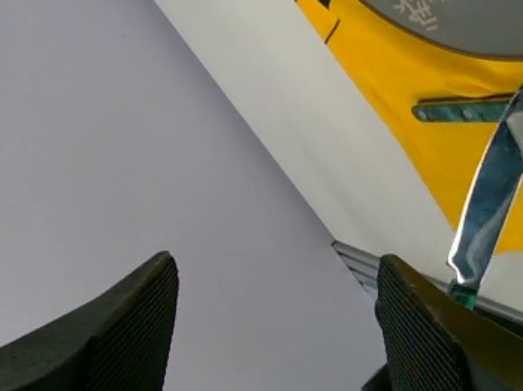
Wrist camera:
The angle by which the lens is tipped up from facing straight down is 81 degrees.
